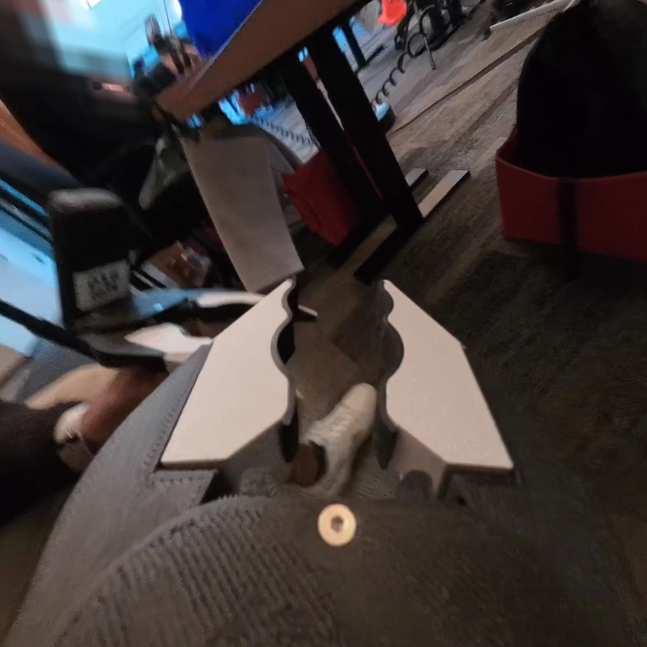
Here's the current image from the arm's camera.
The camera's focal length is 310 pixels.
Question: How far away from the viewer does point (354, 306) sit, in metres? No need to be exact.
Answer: That's 1.05 m.

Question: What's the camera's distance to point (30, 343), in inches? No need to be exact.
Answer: About 132 in from the camera.

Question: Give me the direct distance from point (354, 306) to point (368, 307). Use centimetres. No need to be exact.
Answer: I'd say 5 cm.

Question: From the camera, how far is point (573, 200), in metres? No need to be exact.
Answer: Approximately 0.52 m.

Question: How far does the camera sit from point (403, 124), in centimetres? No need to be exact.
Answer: Looks like 166 cm.

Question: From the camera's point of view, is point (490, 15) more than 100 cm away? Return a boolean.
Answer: true

